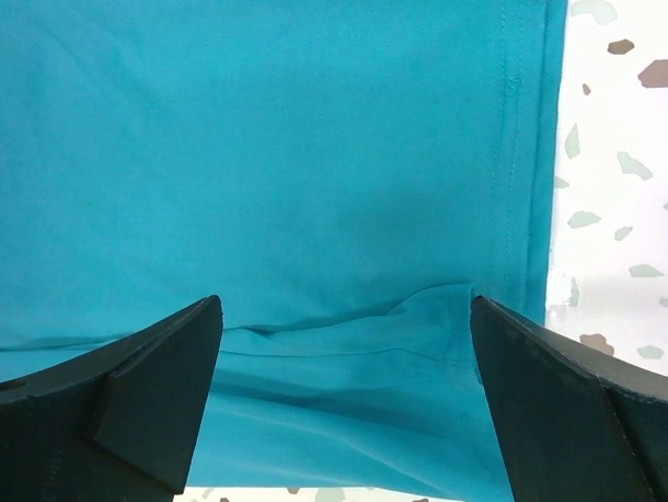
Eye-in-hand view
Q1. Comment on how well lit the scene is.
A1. The scene is brightly and fairly evenly lit, with soft shadows along the folds.

Q2. Need to know the nearer one: the spot at pixel (364, 497) or the hem @ (516, 184).
A2. the hem @ (516, 184)

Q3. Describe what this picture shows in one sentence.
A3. A teal cloth with stitched edges and a fold near the bottom lies on a white speckled surface, with two dark gripper fingers in the lower corners.

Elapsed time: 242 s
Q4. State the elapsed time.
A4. 242 s

Q5. Please estimate how far the spot at pixel (364, 497) lies from the hem @ (516, 184). Use meters.
A5. about 0.193 metres

Q6. Identify the one closer to the camera: the spot at pixel (141, 355) or the spot at pixel (290, 352).
A6. the spot at pixel (141, 355)

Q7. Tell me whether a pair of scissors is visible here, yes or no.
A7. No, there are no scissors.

